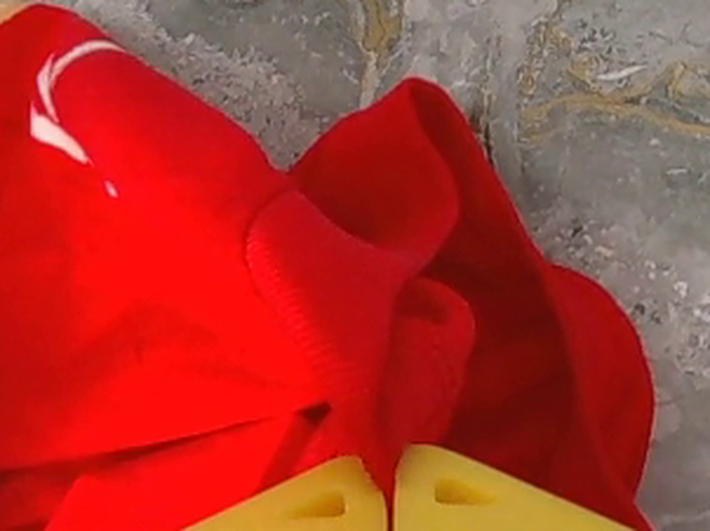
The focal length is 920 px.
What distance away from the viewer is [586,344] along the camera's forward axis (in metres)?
0.188

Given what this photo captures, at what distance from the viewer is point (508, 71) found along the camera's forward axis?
0.720 ft

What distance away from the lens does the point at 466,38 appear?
22.4 centimetres

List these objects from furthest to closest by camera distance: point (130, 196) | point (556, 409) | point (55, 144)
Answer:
1. point (55, 144)
2. point (130, 196)
3. point (556, 409)

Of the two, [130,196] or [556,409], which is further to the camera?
[130,196]

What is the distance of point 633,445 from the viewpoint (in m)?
0.196

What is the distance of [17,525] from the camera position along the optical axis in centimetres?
23.0

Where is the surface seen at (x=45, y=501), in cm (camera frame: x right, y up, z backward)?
(-7.4, -5.6, -22.8)

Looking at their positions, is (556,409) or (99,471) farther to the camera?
(99,471)

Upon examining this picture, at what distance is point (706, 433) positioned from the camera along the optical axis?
203 millimetres

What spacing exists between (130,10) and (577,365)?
0.169 meters

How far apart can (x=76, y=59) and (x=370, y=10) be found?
76mm

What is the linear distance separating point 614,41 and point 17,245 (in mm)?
157

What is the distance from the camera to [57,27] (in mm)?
252

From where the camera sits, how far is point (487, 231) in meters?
0.194

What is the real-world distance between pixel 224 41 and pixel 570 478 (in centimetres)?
14.9

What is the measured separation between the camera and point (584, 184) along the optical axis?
0.213 metres

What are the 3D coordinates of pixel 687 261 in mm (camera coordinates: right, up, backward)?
(74, 1, -203)

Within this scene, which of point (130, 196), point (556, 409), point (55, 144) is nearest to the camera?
point (556, 409)

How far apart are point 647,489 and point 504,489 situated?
0.138 m

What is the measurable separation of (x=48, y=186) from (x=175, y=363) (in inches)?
2.43

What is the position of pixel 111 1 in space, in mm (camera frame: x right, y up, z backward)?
(-74, 80, -272)
